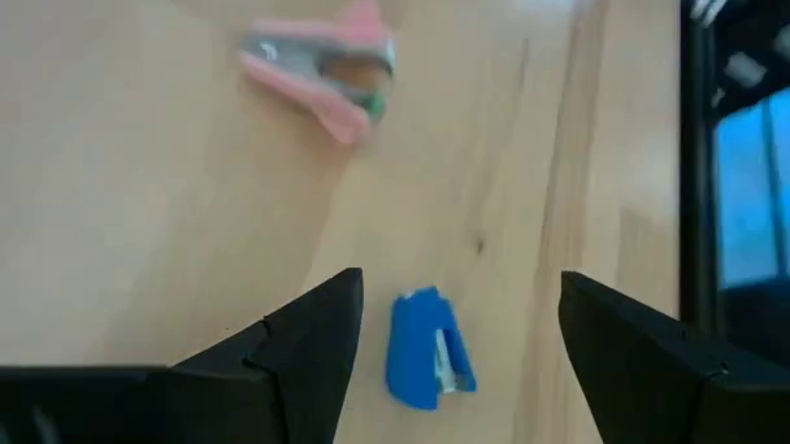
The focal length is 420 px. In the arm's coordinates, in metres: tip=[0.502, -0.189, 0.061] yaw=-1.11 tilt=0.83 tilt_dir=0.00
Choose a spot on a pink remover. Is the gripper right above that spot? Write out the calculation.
Pink remover: pixel (318, 65)
Where the gripper would land: (384, 314)
Error right in the image ~ -0.034 m
Error up in the image ~ 0.093 m
Image right, in the arm's axes = (cos(yaw), sin(yaw)) = (cos(-1.11), sin(-1.11)) = (0.445, -0.896)
Image up, in the arm's axes = (-sin(yaw), cos(yaw)) = (0.896, 0.445)
Move = error right * image right + error up * image up = -0.034 * (0.445, -0.896) + 0.093 * (0.896, 0.445) = (0.068, 0.072) m
Goal = tip + move = (0.502, -0.189) + (0.068, 0.072) = (0.570, -0.117) m
Distance to move = sqrt(0.068**2 + 0.072**2) = 0.099 m
Lined up (within 0.02 m)? 0.099 >= 0.02, so no
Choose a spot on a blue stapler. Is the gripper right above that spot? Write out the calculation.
Blue stapler: pixel (428, 355)
Where the gripper would land: (384, 314)
Error right in the image ~ 0.013 m
Error up in the image ~ -0.013 m
Image right, in the arm's axes = (cos(yaw), sin(yaw)) = (cos(-1.11), sin(-1.11)) = (0.445, -0.896)
Image up, in the arm's axes = (-sin(yaw), cos(yaw)) = (0.896, 0.445)
Move = error right * image right + error up * image up = 0.013 * (0.445, -0.896) + (-0.013) * (0.896, 0.445) = (-0.006, -0.017) m
Goal = tip + move = (0.502, -0.189) + (-0.006, -0.017) = (0.496, -0.206) m
Distance to move = sqrt((-0.006)**2 + (-0.017)**2) = 0.018 m
Lined up (within 0.02 m)? 0.018 < 0.02, so yes
